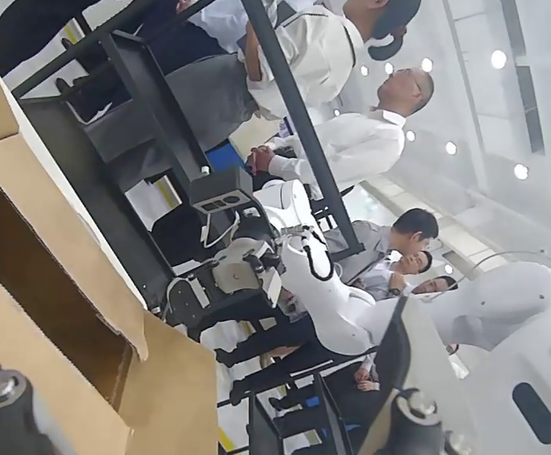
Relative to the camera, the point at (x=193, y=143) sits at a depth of 1.242 m.
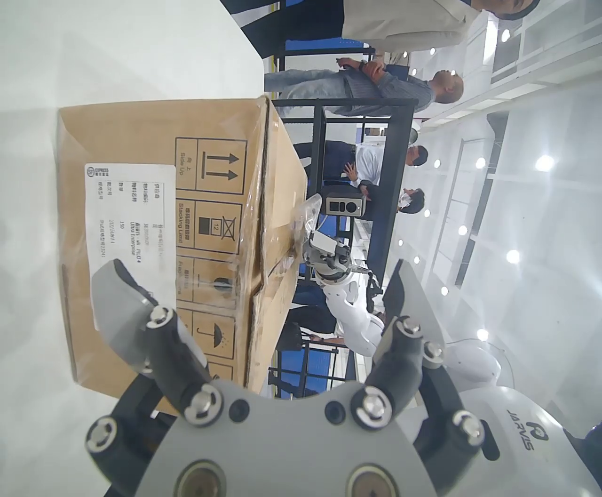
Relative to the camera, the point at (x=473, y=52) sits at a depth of 4.031 m.
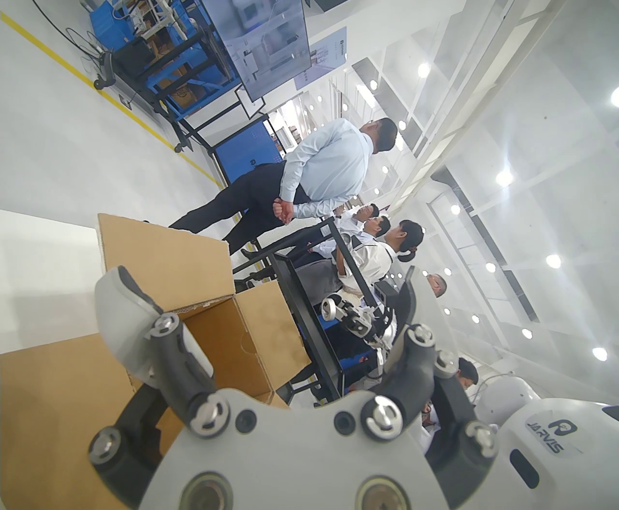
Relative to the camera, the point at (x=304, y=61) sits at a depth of 2.465 m.
